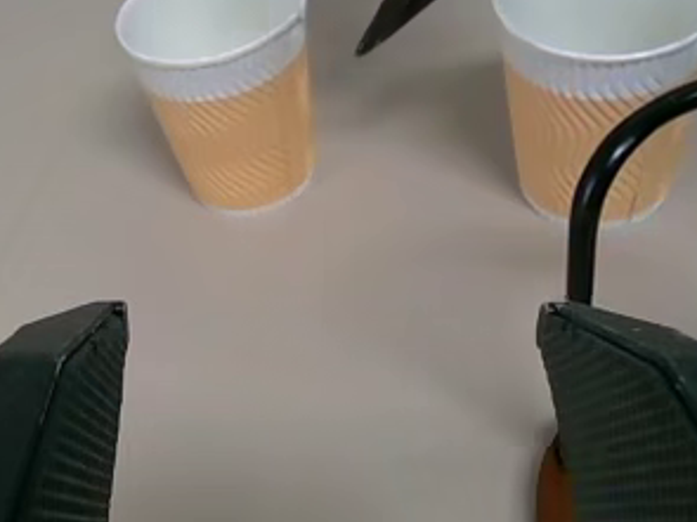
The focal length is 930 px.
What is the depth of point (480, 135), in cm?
39.1
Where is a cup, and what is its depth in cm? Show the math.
Location: (213, 31)
Edge pixels: (145, 88), (308, 80)
Span in pixels = √((308 - 145)² + (88 - 80)²) = 163 px
Real span ≈ 6.4 cm
Depth = focal length × real span / span in pixels = 930 × 6.4 / 163 = 36.5 cm
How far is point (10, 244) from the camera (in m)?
0.411
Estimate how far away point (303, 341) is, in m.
0.341
